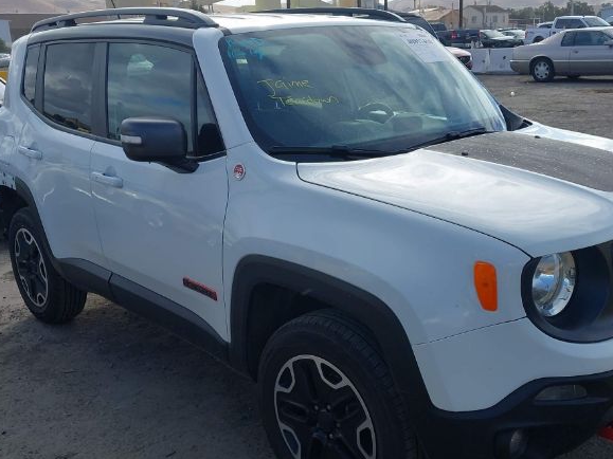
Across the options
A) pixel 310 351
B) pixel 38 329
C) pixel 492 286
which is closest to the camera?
pixel 492 286

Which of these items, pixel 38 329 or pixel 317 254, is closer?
pixel 317 254

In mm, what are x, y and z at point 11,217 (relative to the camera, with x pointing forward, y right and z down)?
(5383, -2078, -83)

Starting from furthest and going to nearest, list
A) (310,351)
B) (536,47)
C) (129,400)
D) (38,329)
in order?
(536,47), (38,329), (129,400), (310,351)

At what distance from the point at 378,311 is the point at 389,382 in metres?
0.27

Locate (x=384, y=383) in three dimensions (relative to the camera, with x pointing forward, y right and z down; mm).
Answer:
(2577, 274, 539)

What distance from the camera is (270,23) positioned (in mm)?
3651

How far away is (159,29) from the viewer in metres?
3.74

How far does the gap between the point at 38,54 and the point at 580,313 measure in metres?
3.83

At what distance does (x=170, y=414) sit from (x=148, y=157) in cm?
149

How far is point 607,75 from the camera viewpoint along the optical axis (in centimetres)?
2031

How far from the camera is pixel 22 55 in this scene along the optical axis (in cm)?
508

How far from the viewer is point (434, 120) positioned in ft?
11.8

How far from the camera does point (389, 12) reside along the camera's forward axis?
435cm

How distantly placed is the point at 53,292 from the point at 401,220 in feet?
10.5

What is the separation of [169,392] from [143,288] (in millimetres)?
672

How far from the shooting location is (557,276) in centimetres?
246

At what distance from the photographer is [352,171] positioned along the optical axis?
295 cm

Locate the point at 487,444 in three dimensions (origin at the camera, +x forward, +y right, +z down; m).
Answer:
(2.39, 0.59, 0.71)

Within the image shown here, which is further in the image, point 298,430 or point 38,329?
point 38,329

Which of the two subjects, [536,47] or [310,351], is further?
[536,47]

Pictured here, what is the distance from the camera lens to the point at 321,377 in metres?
2.86

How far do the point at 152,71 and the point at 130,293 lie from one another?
116 cm
